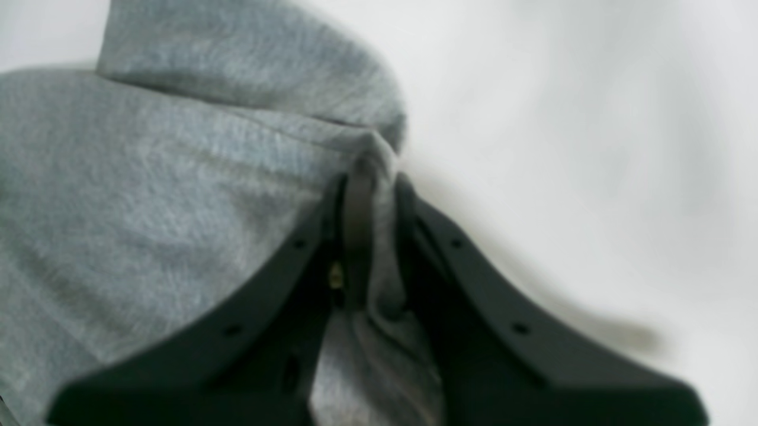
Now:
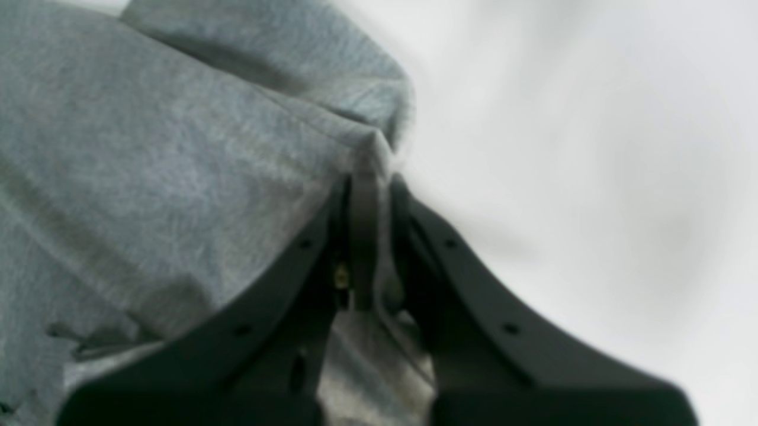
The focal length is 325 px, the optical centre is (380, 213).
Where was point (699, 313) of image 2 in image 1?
out of view
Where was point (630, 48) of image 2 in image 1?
out of view
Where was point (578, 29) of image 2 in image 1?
out of view
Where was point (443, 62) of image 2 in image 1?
[432, 16]
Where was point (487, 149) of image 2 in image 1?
[513, 118]
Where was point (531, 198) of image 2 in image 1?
[594, 174]
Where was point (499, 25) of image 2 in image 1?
out of view
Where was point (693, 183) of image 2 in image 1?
out of view
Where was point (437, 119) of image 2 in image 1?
[437, 93]
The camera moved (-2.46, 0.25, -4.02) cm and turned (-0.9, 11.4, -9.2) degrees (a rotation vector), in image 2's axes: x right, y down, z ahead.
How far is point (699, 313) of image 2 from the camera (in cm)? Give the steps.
Same point in image 1: out of view, so can't triangulate
Estimated depth ≈ 15.0 cm
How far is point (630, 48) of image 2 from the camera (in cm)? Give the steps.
Same point in image 1: out of view, so can't triangulate
Estimated depth ≈ 15.3 cm
